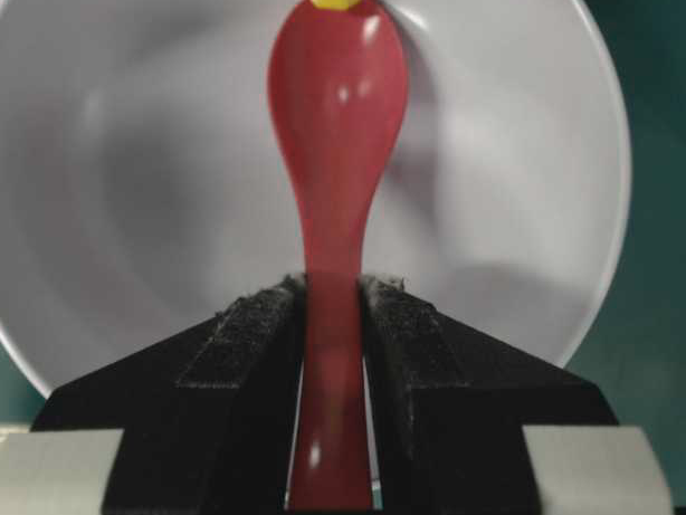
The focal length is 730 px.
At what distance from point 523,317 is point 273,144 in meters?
0.093

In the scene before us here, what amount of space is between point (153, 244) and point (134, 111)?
0.045 meters

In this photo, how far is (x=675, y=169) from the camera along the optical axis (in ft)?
0.765

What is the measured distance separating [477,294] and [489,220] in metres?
0.021

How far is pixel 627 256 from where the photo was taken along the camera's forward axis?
243 millimetres

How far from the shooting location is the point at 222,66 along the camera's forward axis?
0.695 feet

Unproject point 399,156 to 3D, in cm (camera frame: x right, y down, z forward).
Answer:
(1.7, -3.0, 22.0)

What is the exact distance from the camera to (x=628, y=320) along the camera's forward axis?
0.248 meters

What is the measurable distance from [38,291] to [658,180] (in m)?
0.194

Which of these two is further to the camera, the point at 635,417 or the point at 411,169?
the point at 635,417

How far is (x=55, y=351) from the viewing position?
0.210 m

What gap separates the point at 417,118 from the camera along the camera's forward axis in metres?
0.210

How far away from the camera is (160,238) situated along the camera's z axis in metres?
0.235

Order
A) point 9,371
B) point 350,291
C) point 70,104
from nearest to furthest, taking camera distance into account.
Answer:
point 350,291 < point 70,104 < point 9,371

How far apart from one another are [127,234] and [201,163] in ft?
0.106

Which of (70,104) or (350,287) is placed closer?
(350,287)

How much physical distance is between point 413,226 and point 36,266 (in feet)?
0.364

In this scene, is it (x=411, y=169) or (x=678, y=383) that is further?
(x=678, y=383)

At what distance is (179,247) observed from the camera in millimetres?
238

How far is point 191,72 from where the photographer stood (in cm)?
21.0

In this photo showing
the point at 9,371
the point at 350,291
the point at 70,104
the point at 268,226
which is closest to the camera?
the point at 350,291

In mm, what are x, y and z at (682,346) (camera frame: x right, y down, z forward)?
(117, 31, 249)

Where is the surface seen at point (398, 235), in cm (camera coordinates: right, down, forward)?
(1.7, -0.7, 22.8)
